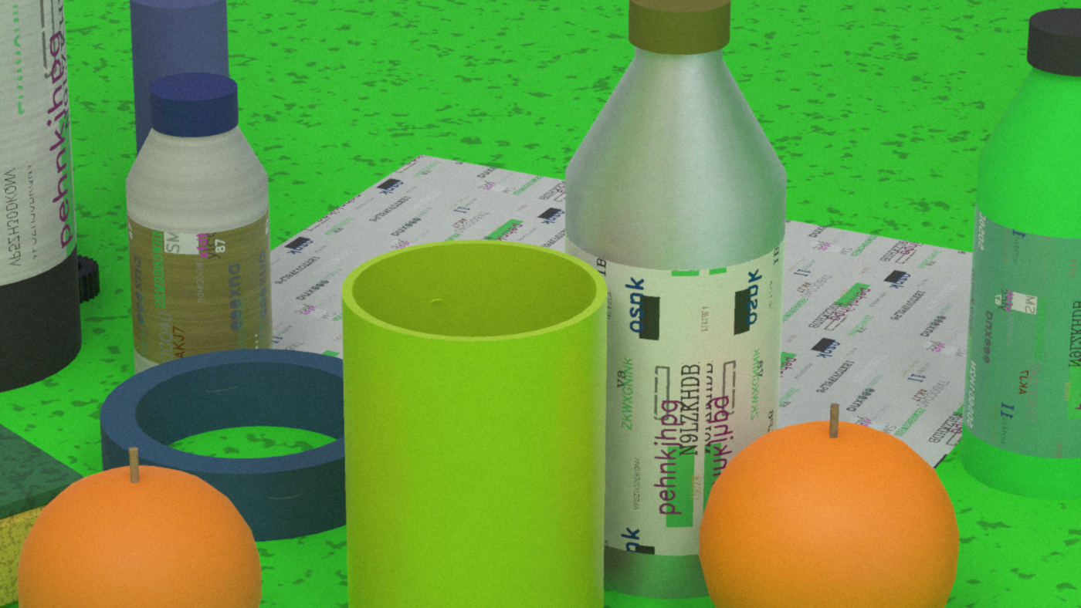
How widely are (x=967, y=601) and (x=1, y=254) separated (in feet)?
1.166

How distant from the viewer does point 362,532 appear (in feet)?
3.070

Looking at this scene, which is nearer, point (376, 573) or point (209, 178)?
point (376, 573)

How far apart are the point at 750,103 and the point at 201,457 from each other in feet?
1.510

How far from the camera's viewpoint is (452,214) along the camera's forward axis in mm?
1286

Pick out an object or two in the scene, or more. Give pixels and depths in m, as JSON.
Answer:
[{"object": "mug", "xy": [475, 427], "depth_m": 0.903}, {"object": "bottle", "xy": [679, 286], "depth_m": 0.945}]

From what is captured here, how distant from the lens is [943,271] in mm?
1232

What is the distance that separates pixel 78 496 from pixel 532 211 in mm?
410

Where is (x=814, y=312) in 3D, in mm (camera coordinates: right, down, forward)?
(102, 3, 1194)

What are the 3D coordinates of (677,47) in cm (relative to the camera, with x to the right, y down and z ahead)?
(4.0, -7.5, 93.6)

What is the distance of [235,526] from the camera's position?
0.914 meters

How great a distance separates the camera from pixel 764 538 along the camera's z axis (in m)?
0.912

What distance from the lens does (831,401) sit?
1120 mm

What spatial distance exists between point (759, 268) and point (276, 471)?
17.1 cm

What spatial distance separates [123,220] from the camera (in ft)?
4.195

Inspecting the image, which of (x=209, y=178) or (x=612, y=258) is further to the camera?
(x=209, y=178)

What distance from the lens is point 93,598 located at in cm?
89.1

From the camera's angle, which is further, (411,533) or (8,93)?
(8,93)
